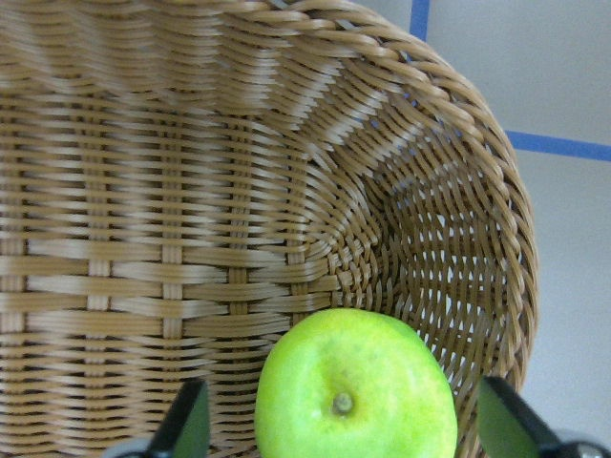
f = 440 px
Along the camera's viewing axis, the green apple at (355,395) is 7 inches out.
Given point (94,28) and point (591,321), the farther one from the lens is point (591,321).
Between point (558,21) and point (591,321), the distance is 8 inches.
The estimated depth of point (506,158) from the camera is 7 inches.
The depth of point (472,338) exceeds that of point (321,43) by 2 inches.
